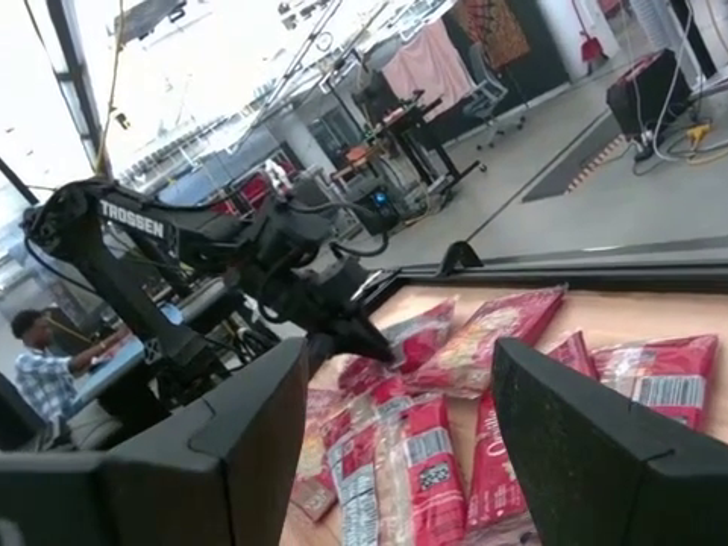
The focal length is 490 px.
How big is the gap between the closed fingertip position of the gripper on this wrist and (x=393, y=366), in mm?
462

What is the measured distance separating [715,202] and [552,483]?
8.237 ft

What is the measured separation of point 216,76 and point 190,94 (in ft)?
0.985

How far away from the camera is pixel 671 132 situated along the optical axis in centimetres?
303.5

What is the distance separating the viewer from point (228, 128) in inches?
183.62

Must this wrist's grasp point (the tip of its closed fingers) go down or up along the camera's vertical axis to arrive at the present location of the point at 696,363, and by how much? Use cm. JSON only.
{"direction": "down", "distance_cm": 3.8}

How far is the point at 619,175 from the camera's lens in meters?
2.977

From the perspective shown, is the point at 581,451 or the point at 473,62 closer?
the point at 581,451

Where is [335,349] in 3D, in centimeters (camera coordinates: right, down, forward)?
(-3.4, 9.2, 59.1)

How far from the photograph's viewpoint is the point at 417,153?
476.2 cm

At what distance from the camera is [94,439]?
1.036 meters

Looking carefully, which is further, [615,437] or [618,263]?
[618,263]

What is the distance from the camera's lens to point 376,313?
2.848 feet

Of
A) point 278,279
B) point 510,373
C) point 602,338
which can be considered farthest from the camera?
point 278,279

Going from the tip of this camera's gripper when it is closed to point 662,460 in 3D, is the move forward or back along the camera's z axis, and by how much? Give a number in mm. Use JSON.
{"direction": "back", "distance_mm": 51}

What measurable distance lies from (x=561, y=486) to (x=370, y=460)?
0.355 metres

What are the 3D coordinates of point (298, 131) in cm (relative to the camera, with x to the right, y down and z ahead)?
(-64.9, -138.9, 479.6)

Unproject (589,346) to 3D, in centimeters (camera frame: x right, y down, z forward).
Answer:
(18.5, 6.0, 40.3)

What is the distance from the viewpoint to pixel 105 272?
66.3 centimetres

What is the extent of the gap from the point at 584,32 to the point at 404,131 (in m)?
1.793

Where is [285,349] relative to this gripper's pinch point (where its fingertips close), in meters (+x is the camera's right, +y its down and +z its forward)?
(-0.024, -0.004, -0.014)

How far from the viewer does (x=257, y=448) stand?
0.233 feet

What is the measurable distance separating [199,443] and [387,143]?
4.898 metres

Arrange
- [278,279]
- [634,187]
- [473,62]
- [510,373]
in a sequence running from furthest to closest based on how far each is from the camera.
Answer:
[473,62]
[634,187]
[278,279]
[510,373]

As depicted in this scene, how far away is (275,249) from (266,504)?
0.486 metres

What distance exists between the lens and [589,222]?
268.6 centimetres

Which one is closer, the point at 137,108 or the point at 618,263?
the point at 618,263
